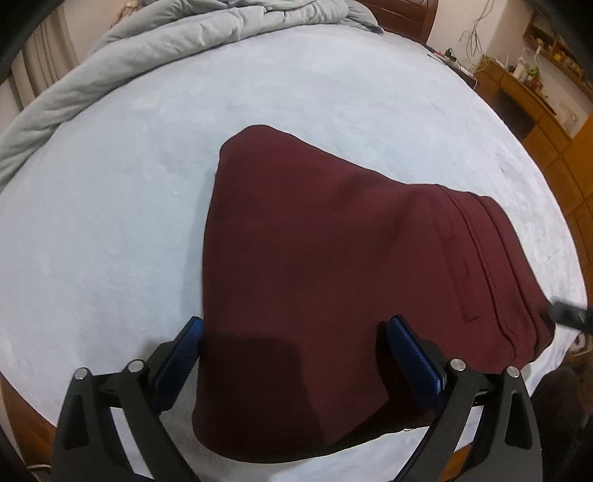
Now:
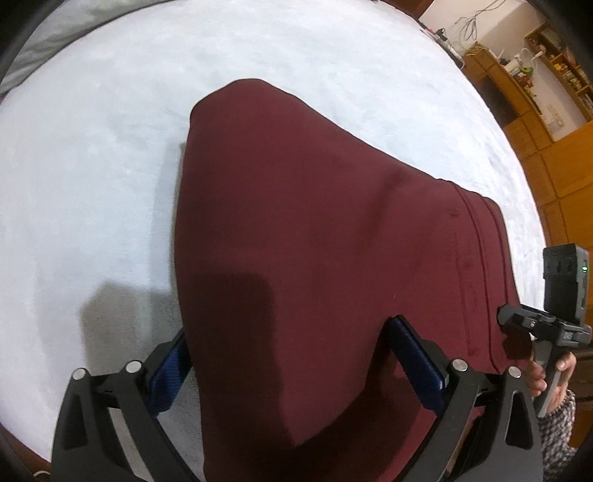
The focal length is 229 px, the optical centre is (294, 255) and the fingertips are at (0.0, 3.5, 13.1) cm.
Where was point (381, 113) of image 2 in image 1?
[384, 140]
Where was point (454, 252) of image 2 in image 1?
[446, 250]
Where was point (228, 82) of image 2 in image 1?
[243, 128]
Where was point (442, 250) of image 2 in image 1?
[434, 249]
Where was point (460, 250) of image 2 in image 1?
[452, 247]
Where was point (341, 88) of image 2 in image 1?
[349, 123]
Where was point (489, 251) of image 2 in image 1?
[487, 247]
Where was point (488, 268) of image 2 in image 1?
[488, 264]
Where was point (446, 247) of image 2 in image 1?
[437, 246]
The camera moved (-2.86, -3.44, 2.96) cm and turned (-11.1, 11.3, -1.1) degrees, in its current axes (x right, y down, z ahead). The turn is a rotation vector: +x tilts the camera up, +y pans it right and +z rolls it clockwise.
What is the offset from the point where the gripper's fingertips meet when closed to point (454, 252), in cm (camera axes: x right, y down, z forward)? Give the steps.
In image 1: (446, 250)
Lens distortion: too large to triangulate
Depth ≈ 14.0 cm
Right of the camera ≈ 12.0 cm
Down from the camera ≈ -0.2 cm
Offset = (right, down, depth) - fingertips = (12.0, -0.2, 14.0) - (0.0, 3.5, 13.1) = (12.0, -3.7, 0.9) cm
Between the fingers? no
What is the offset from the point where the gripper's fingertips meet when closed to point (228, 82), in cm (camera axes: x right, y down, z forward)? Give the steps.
In image 1: (243, 128)
Lens distortion: too large to triangulate
Depth ≈ 15.4 cm
Right of the camera ≈ -5.9 cm
Down from the camera ≈ -15.3 cm
Offset = (right, down, depth) - fingertips = (-5.9, -15.3, 15.4) - (0.0, 3.5, 13.1) = (-5.9, -18.8, 2.3) cm
Between the fingers? no
